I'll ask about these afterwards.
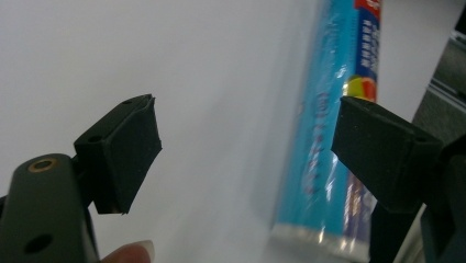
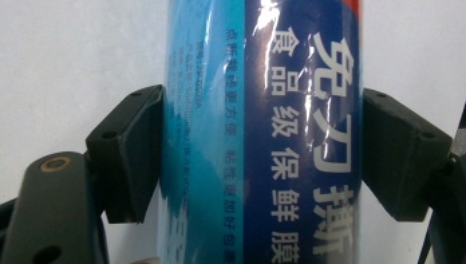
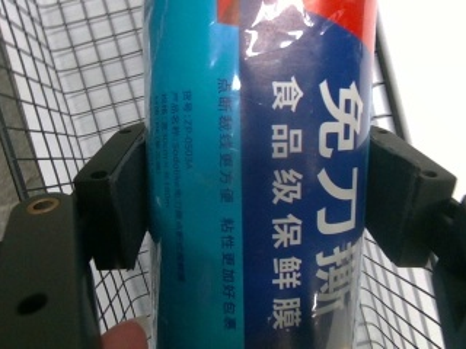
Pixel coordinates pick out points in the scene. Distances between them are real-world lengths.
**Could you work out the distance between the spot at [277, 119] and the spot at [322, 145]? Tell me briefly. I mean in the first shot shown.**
The distance is about 2.2 in.

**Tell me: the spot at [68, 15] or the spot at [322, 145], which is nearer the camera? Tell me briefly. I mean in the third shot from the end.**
That would be the spot at [322, 145].

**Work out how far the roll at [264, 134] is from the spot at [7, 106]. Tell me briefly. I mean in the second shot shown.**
4.0 in

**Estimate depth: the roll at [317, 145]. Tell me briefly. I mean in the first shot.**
Maybe 7.3 in.

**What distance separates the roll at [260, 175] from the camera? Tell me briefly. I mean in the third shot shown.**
I'd say 2.8 in.

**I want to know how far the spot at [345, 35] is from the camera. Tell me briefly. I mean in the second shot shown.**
3.0 in from the camera.

